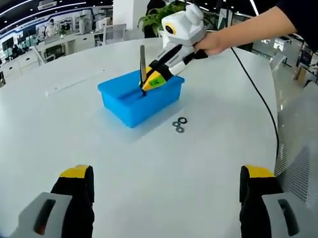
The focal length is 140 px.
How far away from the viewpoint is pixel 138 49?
0.765 metres

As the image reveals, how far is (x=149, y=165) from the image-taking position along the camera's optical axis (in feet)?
0.632

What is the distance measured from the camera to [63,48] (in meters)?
2.518

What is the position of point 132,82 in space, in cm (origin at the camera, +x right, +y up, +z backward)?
(-6.9, 9.4, -33.7)

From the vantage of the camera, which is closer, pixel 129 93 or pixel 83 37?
pixel 129 93

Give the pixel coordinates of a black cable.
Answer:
(263, 99)

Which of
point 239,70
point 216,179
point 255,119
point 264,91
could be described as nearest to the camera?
point 216,179

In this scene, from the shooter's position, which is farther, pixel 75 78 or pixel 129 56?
pixel 129 56

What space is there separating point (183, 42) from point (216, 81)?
0.256 metres

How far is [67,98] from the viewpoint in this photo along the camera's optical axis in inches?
12.40

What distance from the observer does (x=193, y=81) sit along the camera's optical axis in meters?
0.422

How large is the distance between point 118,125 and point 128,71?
283mm

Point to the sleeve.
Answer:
(308,4)

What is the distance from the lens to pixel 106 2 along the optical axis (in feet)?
11.594

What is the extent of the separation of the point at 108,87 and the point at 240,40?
31.9 cm

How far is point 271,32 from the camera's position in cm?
16.8

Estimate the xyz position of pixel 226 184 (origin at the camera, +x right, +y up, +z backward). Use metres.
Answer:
(0.097, -0.099, -0.164)

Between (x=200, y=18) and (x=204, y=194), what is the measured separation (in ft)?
0.948

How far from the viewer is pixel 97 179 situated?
166 mm
